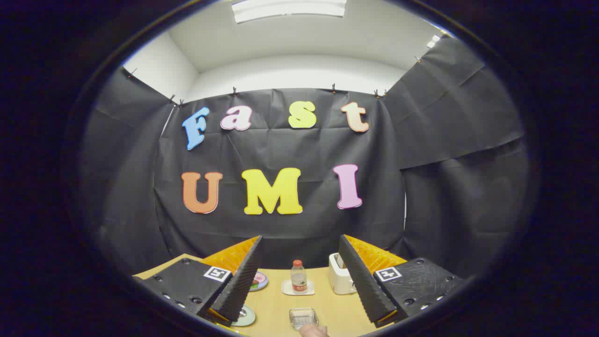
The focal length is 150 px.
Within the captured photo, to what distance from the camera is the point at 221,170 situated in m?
0.85

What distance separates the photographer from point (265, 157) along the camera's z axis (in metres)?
0.90

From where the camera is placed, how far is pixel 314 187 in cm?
87.7

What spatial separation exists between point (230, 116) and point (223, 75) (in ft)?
2.56

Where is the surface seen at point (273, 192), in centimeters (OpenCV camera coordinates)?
(-17.8, 13.3, 85.4)

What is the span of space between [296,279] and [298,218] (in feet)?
1.47

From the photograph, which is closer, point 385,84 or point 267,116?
point 267,116

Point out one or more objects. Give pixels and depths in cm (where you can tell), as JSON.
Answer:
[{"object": "small plastic bottle", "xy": [298, 276], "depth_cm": 39.9}, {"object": "white boxy container", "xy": [339, 279], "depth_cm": 37.8}, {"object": "wooden table", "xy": [328, 313]}, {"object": "clear glass dish", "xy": [303, 318]}, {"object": "small colourful plate", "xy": [259, 280], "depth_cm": 50.8}]

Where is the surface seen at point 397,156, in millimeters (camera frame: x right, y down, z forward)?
(645, -123, 893)

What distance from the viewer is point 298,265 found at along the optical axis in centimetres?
41.7

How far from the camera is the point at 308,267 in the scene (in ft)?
2.45

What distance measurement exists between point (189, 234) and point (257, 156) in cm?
80.7

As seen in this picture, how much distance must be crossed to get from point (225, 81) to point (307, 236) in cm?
166.4

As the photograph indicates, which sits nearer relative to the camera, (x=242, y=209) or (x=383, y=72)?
(x=242, y=209)

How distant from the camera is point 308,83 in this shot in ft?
3.61

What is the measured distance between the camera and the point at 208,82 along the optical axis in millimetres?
1059

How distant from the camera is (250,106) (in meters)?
0.99

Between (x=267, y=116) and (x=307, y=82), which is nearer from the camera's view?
(x=267, y=116)
